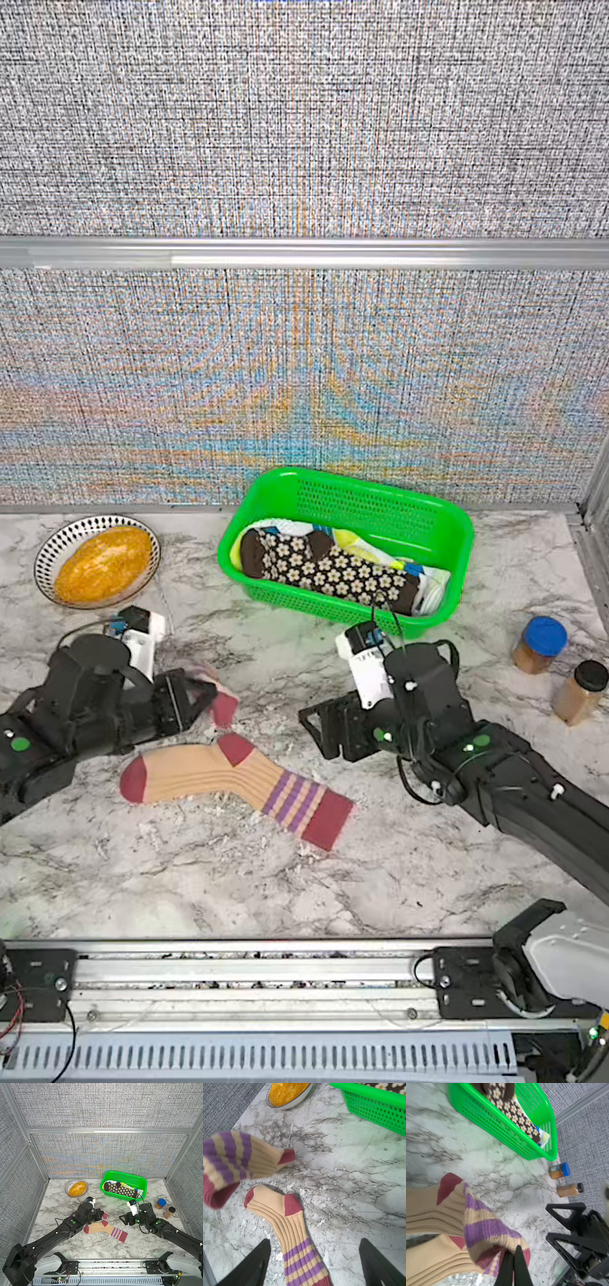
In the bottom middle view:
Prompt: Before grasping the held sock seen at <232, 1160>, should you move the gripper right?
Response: No.

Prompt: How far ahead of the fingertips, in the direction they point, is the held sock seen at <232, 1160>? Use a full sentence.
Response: To be level with the held sock seen at <232, 1160>, the gripper must still advance 3.3 inches.

